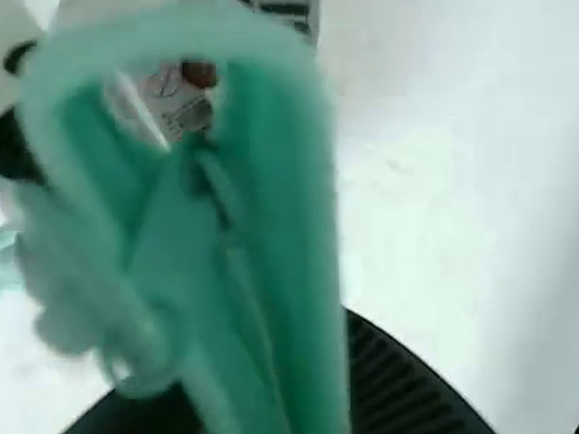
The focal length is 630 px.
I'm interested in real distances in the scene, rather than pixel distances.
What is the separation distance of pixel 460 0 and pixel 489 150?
81 mm

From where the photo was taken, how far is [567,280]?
1.310ft

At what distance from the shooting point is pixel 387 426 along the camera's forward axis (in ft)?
0.305

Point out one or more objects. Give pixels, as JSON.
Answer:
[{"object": "zip", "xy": [222, 210]}]

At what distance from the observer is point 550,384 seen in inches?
16.91

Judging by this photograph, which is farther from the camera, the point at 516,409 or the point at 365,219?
the point at 516,409

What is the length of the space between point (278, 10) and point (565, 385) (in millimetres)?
401

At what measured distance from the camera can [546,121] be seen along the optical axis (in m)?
0.346

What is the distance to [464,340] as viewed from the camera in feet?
1.252

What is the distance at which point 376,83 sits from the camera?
0.974 ft

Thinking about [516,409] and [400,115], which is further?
[516,409]

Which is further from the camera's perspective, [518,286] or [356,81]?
[518,286]

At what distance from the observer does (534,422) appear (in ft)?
1.432

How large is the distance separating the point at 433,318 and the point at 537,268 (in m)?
0.077

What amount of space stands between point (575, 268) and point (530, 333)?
0.167 ft

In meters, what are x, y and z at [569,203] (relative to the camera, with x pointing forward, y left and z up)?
(0.377, -0.169, 0.008)

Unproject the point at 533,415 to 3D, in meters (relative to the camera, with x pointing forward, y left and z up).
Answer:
(0.433, -0.170, -0.138)

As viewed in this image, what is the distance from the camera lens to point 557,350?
1.376 feet
